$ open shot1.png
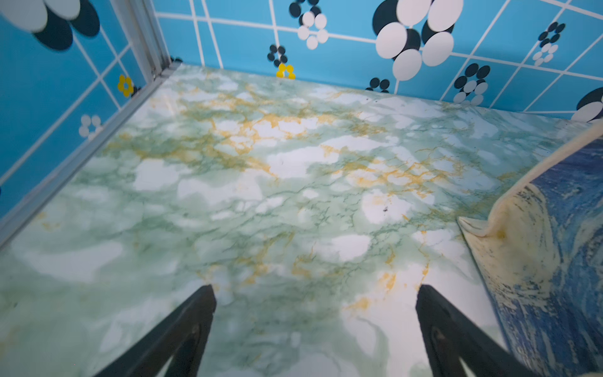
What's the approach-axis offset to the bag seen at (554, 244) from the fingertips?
About 0.061 m
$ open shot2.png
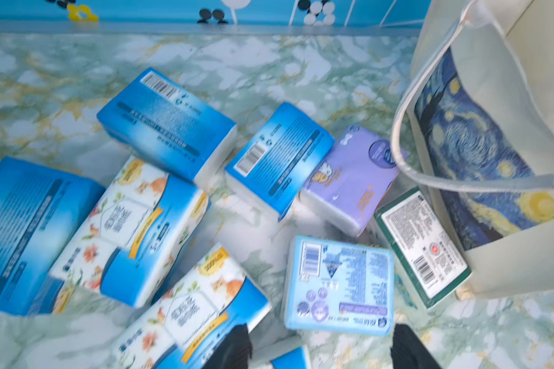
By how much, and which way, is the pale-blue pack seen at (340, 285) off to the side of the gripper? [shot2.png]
Right: 0.031 m
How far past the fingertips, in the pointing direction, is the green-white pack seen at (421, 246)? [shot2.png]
About 0.249 m
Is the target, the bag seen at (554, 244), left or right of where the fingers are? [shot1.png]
Right
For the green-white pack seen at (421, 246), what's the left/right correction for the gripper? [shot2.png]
Right: 0.149 m
